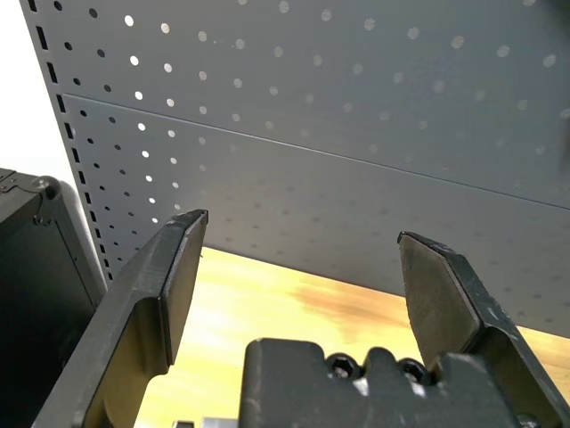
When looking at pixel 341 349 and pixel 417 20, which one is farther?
pixel 341 349

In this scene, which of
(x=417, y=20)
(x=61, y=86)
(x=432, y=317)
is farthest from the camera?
(x=61, y=86)

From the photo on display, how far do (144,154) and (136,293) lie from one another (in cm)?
21.5

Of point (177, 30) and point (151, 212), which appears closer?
point (177, 30)

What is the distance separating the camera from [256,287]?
0.297 m

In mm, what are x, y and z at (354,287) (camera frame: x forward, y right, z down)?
(301, 61, 61)

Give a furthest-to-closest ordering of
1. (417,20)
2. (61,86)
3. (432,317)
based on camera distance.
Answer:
(61,86), (417,20), (432,317)

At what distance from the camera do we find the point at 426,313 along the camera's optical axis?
0.097m

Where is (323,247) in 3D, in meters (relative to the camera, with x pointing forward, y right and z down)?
(0.295, 0.035, 0.026)

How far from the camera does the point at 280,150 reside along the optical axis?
246 millimetres

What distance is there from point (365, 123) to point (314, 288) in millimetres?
145

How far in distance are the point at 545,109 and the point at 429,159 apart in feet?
0.216

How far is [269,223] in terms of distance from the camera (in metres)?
0.291

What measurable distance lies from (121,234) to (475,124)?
0.306 m

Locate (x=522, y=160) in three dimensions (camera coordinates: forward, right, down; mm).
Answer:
(216, 149, -35)

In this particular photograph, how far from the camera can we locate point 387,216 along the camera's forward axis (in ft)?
0.862

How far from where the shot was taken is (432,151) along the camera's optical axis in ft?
0.735

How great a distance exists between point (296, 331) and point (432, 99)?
0.608ft

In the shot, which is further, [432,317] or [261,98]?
[261,98]

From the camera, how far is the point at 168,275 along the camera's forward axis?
0.289 ft

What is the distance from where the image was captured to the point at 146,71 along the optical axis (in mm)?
229

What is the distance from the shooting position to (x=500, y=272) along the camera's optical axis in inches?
10.88

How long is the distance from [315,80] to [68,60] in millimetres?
168
